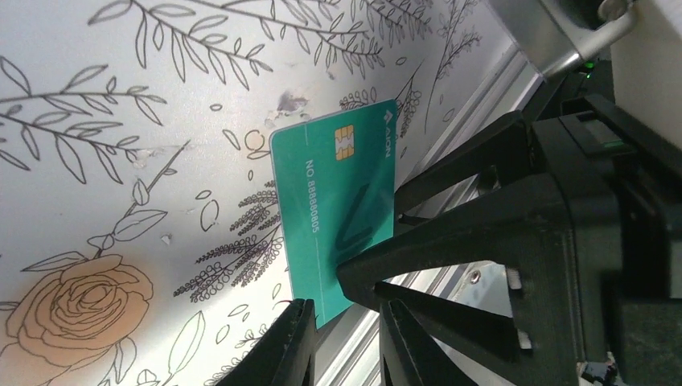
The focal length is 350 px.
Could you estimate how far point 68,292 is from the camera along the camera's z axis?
0.08 m

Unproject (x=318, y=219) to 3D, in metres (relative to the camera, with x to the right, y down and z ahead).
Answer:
(-0.009, 0.009, 0.122)

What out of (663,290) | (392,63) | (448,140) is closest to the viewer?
(663,290)

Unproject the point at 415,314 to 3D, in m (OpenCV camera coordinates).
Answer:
(0.025, 0.043, 0.120)

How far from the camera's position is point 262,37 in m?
0.09

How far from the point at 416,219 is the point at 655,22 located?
0.11 meters

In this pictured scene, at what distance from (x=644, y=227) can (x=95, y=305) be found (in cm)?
12.5

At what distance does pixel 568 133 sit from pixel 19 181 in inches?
5.41

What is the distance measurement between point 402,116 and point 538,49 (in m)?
0.06

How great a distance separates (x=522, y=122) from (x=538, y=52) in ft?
0.16

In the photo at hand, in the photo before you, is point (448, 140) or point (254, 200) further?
point (448, 140)

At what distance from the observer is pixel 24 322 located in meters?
0.07

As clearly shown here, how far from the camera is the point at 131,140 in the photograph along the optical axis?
2.94 inches

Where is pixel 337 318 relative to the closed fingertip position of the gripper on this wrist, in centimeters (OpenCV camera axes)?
(-0.4, 2.0, 5.5)

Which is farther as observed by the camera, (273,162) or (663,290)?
(273,162)

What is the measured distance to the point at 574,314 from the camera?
0.08 m

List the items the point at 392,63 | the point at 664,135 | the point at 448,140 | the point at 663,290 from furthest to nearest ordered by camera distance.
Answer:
1. the point at 448,140
2. the point at 392,63
3. the point at 664,135
4. the point at 663,290

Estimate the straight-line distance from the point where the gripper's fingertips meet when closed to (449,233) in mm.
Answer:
36

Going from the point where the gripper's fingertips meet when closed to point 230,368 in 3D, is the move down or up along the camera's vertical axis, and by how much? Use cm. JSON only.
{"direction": "down", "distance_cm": 2.6}

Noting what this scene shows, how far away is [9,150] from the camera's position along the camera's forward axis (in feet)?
0.20

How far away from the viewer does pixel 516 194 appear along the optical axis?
0.288ft

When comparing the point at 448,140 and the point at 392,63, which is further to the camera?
the point at 448,140

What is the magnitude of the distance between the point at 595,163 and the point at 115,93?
0.11m

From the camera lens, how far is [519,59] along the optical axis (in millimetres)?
189

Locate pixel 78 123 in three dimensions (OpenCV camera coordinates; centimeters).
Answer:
(-5.2, -1.3, 6.8)

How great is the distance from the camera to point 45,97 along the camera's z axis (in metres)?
0.06

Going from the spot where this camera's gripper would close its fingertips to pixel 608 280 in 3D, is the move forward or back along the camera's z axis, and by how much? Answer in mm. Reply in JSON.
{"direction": "back", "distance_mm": 18}
